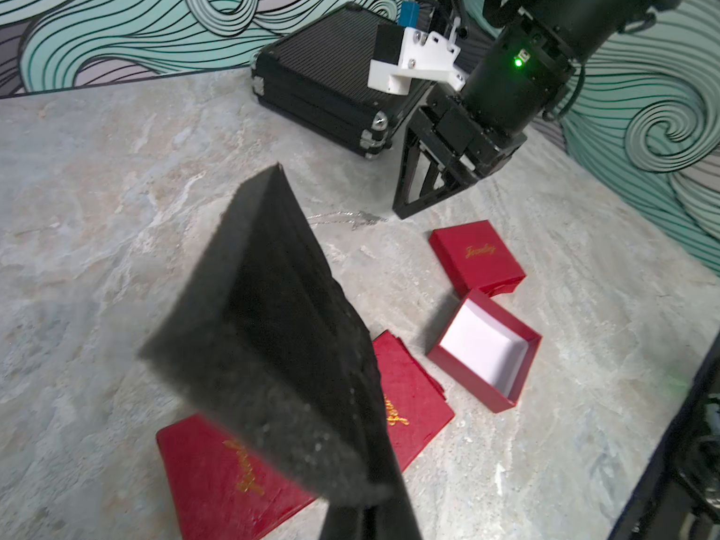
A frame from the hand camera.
distance from camera to point <433, 102>?

245 mm

Identify the one closer to the camera: point <578, 515> or point <270, 56>.

Point <578, 515>

Out of point <1, 280> and point <361, 180>, which one is the farther away?

Point <361, 180>

